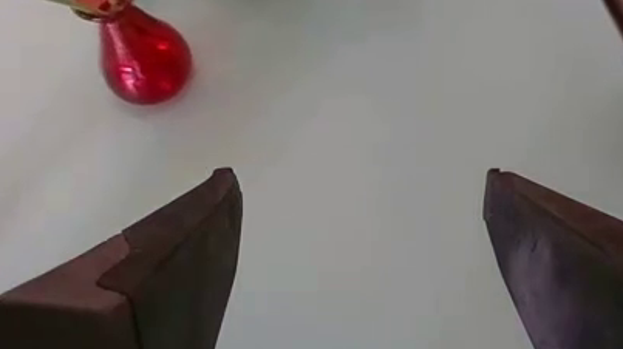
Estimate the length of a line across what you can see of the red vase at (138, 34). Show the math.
Real span ≈ 5.1 cm
Opposite edges: (101, 48), (168, 23)
Span in the image = √((168 − 101)² + (48 − 23)²) = 72 px
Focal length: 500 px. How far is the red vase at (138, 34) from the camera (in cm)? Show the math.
Distance from the camera = focal length × real span ÷ span in the image = 500 × 5.1 ÷ 72 = 35.4 cm
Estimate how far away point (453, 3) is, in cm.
43.2
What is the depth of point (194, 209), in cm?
8.4
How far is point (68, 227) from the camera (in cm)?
35.2
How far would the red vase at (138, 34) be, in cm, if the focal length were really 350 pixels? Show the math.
Distance from the camera = focal length × real span ÷ span in the image = 350 × 5.1 ÷ 72 = 24.8 cm
